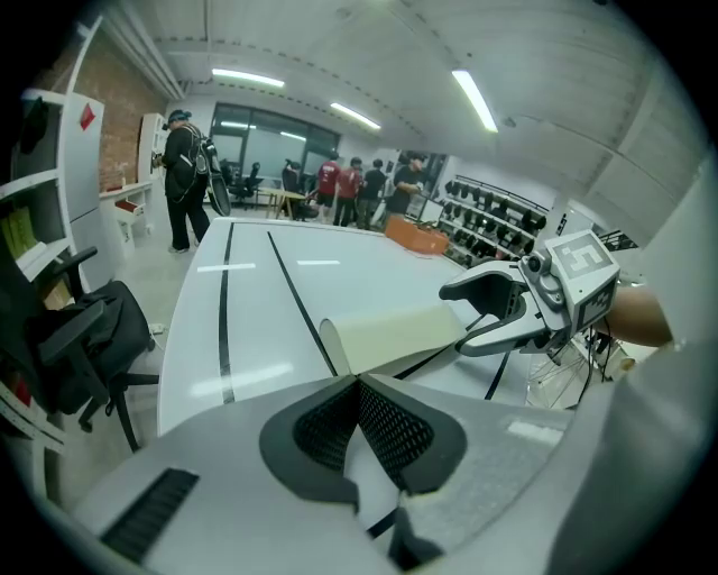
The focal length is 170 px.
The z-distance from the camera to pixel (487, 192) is 90 inches.
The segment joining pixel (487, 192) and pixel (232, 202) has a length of 211 inches.
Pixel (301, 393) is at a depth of 3 inches.
